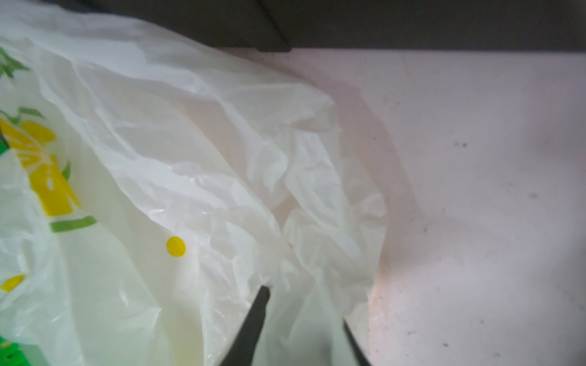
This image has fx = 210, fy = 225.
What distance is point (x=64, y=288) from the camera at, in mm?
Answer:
about 92 mm
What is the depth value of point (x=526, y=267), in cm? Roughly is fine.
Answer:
about 8 cm
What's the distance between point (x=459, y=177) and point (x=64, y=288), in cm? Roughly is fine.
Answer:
about 18 cm
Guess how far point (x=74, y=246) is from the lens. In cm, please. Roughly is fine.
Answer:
about 9 cm
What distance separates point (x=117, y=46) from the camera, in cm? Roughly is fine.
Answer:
about 7 cm
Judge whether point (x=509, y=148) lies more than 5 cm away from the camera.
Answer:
yes
